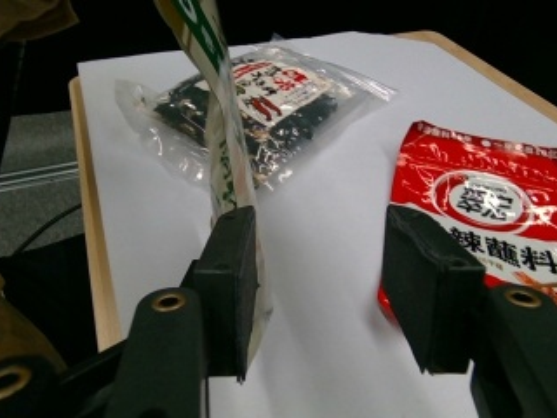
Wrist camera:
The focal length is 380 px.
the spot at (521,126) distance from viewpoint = 430mm
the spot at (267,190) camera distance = 334mm
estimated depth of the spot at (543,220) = 313mm
